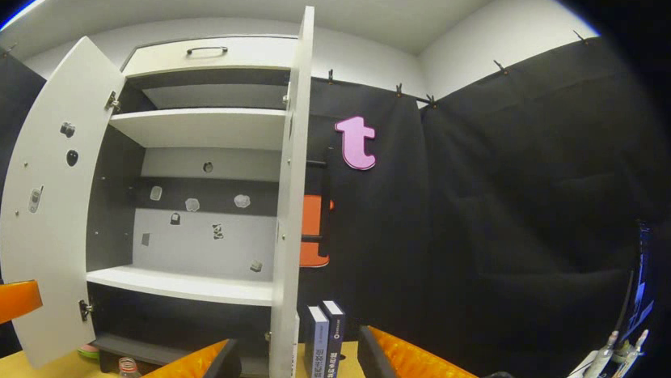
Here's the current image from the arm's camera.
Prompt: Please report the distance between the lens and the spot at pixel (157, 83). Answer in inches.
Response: That's 21.8 in.

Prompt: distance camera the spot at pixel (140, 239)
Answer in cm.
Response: Depth: 62.7 cm.

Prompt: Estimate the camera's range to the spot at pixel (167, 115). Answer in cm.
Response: Depth: 49.4 cm.

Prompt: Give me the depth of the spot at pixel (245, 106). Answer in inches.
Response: About 30.4 in.

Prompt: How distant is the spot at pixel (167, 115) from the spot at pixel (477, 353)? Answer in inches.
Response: I get 52.9 in.

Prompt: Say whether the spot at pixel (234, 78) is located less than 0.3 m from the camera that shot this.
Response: No

